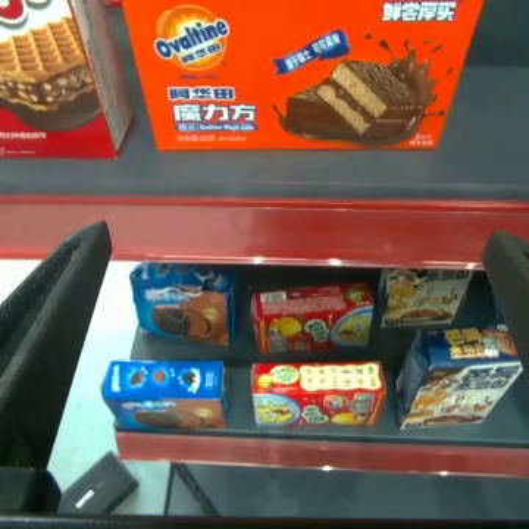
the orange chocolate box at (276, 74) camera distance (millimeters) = 251
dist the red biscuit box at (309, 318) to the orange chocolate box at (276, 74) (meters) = 0.37
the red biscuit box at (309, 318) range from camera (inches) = 23
